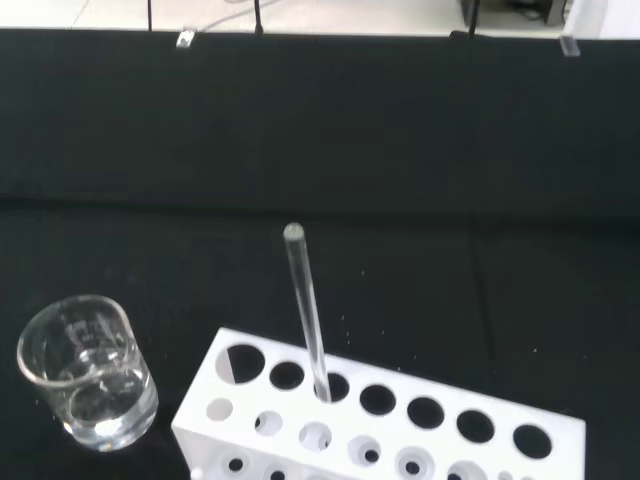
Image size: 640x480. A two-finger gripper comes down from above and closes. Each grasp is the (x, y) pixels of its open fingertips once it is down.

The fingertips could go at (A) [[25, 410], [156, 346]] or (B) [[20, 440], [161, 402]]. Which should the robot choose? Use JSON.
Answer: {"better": "A", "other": "slips"}

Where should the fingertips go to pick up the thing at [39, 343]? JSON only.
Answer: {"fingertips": [[18, 400], [149, 329]]}

